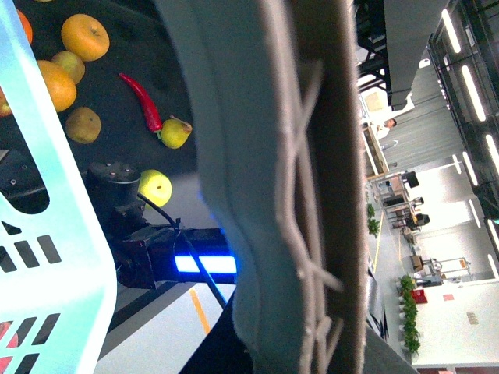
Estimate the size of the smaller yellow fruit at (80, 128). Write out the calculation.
Physical size ~ 6.0 cm
Endpoints: (72, 140), (94, 112)
Size in the image = sqrt((94 - 72)**2 + (140 - 112)**2) = 36 px
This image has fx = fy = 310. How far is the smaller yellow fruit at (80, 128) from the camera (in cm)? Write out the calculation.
Depth = focal length * physical size / size in the image = 310 * 6.0 / 36 = 51.7 cm
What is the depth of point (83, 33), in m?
0.553
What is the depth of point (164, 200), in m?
0.619
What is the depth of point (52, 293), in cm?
22.4
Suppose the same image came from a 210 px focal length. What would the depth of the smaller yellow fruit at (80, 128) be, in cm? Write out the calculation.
Depth = focal length * physical size / size in the image = 210 * 6.0 / 36 = 35.0 cm
